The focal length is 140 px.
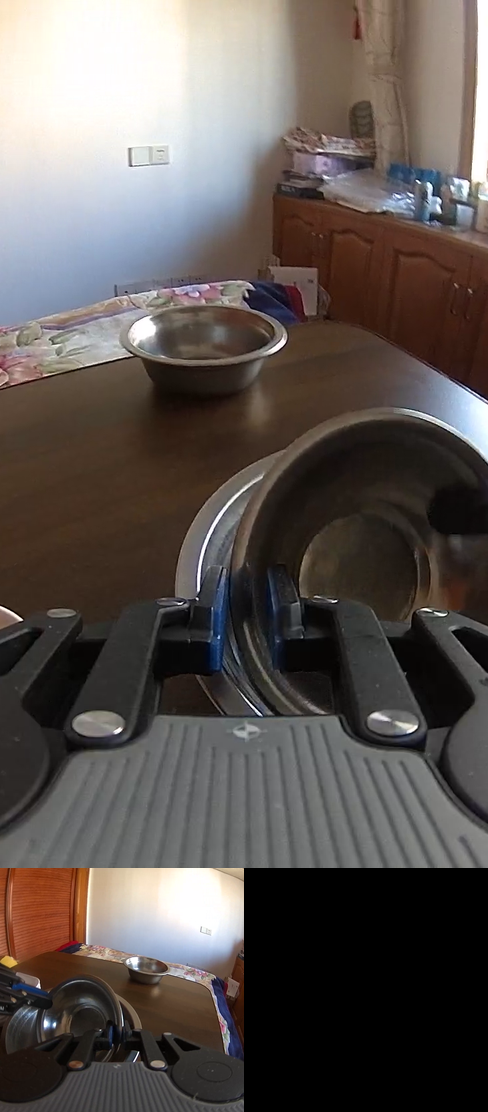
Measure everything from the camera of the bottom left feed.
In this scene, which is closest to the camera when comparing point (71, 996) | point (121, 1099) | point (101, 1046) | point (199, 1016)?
point (121, 1099)

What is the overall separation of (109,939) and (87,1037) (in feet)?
7.39

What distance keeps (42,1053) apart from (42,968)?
1.385ft

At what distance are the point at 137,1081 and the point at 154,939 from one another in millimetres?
2064

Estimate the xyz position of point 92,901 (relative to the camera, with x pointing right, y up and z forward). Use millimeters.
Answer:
(-478, 1474, 1938)

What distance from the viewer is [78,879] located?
3.290 feet

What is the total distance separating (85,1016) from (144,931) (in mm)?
1987

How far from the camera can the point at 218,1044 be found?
199 millimetres

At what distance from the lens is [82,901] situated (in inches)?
73.17

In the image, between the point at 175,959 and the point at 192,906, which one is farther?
the point at 175,959

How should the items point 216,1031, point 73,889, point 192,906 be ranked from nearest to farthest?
point 216,1031, point 73,889, point 192,906

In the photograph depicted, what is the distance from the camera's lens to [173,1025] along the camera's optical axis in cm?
24.2

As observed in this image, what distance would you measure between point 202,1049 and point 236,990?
6.279ft

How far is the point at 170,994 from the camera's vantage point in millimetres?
326

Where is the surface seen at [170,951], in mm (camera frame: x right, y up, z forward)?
(716, 558, 1890)

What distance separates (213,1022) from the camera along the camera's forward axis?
0.821 feet

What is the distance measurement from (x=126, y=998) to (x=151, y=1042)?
224 millimetres

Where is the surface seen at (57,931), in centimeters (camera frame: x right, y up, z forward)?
(-58.9, 54.1, 110.3)

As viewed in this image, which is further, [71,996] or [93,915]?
[93,915]

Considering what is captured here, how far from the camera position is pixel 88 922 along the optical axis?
2.15 metres

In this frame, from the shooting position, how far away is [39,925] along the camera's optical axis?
35.07 inches

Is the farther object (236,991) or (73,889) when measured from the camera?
(236,991)

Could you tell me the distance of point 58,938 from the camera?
1.14m
